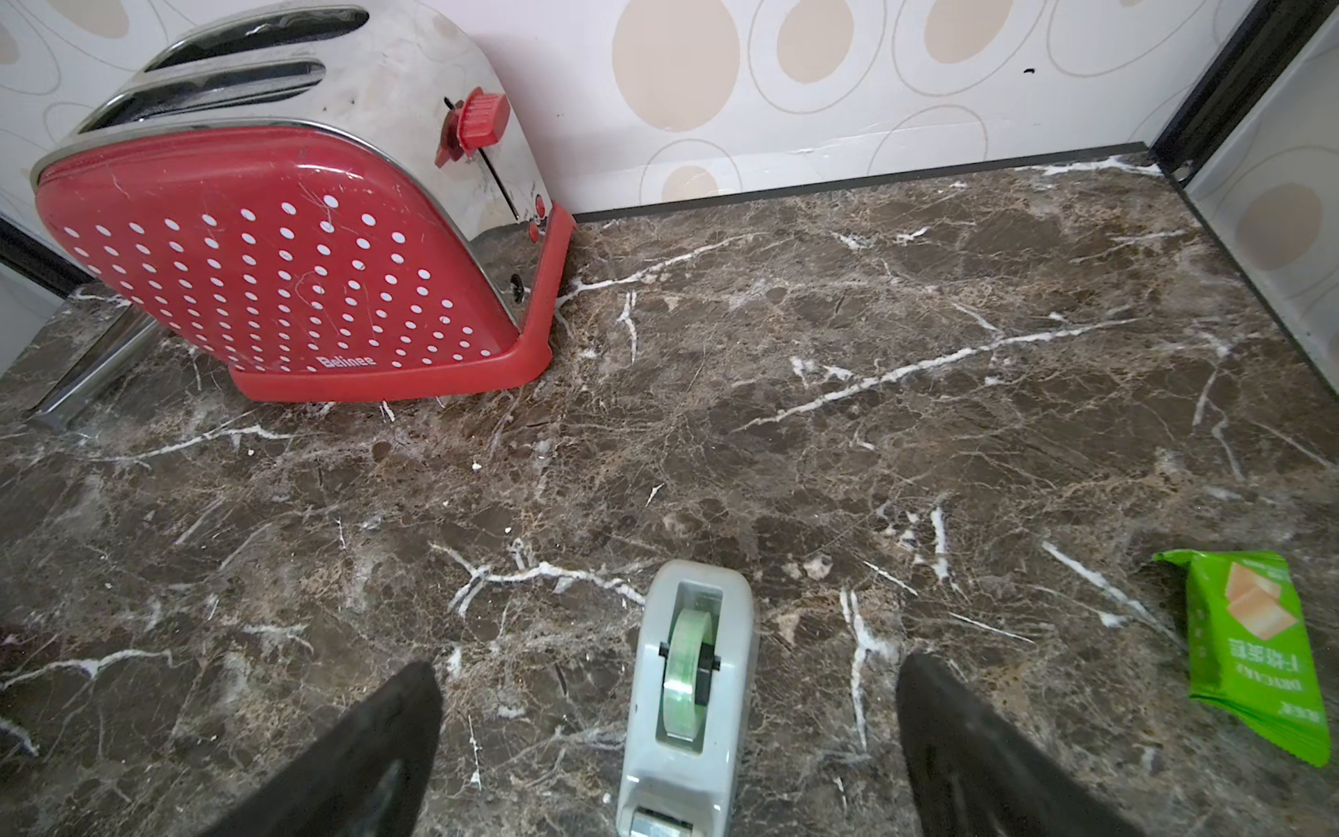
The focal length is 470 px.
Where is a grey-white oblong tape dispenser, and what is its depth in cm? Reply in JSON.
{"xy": [699, 637], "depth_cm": 21.5}
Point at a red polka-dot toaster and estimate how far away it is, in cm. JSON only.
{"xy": [300, 190], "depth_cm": 23.4}
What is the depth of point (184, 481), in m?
0.38
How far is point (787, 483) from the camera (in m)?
0.30
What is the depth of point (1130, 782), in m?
0.21
